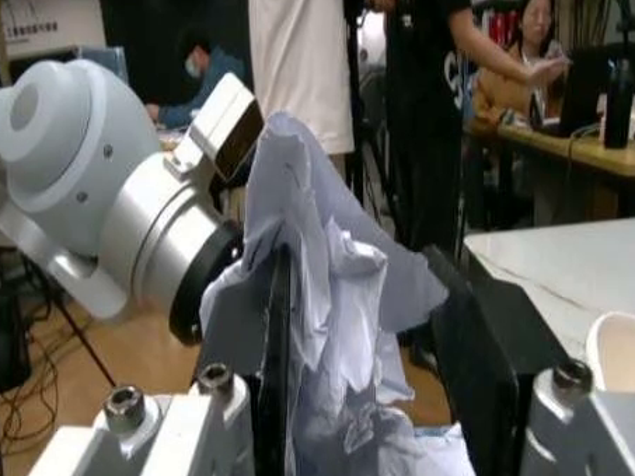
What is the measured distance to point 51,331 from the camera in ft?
8.076

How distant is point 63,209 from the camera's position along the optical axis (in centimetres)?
25.9

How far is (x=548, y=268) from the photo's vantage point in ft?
2.344

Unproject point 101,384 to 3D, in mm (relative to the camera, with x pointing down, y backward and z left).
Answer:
(493, -1987, 970)

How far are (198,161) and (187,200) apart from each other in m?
0.024

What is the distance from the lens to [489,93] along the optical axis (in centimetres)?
228.8

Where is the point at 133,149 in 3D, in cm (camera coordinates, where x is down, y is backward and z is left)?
(-4.0, -27.6, 11.1)

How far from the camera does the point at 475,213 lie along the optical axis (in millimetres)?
2438

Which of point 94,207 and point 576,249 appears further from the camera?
point 576,249

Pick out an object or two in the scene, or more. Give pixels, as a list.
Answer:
- tissue [330, 303]

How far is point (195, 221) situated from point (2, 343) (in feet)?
6.940

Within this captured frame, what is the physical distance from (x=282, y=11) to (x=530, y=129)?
1.302 meters

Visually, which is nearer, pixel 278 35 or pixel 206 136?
pixel 206 136

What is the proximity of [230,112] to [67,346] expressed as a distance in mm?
2426

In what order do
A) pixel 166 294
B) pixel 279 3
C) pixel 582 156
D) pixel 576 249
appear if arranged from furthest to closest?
pixel 582 156
pixel 279 3
pixel 576 249
pixel 166 294

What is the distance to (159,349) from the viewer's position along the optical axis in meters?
2.245

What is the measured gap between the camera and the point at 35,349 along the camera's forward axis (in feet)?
7.496

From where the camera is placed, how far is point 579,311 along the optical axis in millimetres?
588
